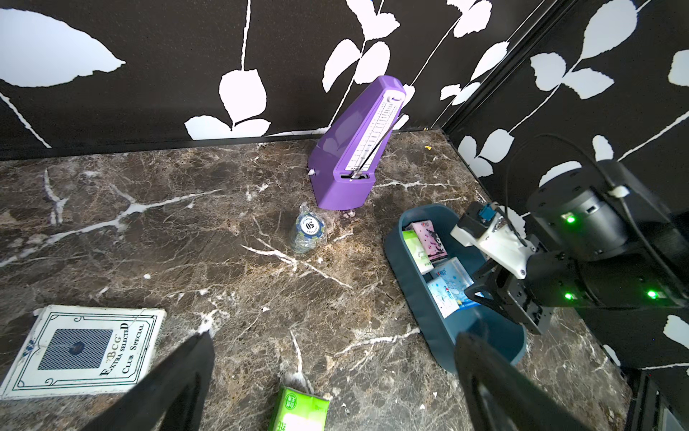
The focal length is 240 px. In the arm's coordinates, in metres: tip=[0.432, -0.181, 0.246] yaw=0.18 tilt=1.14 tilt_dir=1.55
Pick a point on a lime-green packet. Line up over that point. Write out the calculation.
Lime-green packet: at (300, 413)
Going straight down, the gripper lands at: (257, 379)
Error right in the picture ≈ 0.043 m
Error up in the picture ≈ -0.027 m
Picture right, in the arm's axes = (cos(yaw), sin(yaw)) = (cos(0.18), sin(0.18)) = (0.984, 0.179)
Picture up, in the arm's axes = (-sin(yaw), cos(yaw)) = (-0.179, 0.984)
Move = error right × picture right + error up × picture up = 0.043 × (0.984, 0.179) + (-0.027) × (-0.179, 0.984) = (0.047, -0.019) m
Target = tip + move = (0.432, -0.181) + (0.047, -0.019) = (0.479, -0.200) m
Length of the move = √(0.047² + (-0.019)²) = 0.051 m
Lined up before the move (within 0.02 m)? 0.051 ≥ 0.02, so no
